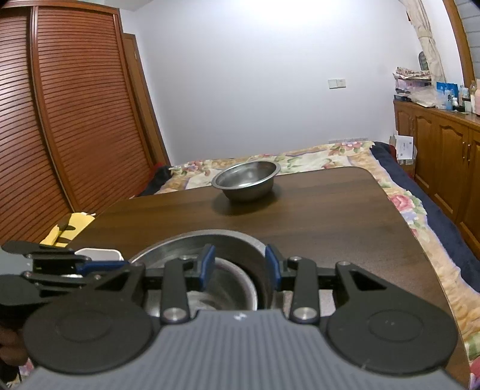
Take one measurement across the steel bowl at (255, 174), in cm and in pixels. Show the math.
Real span ≈ 9.7 cm
Edge pixels: (219, 188), (276, 174)
Span in the image = sqrt((276 - 219)^2 + (188 - 174)^2) = 59 px
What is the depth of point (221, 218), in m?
0.365
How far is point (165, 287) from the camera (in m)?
0.072
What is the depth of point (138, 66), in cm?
194.6
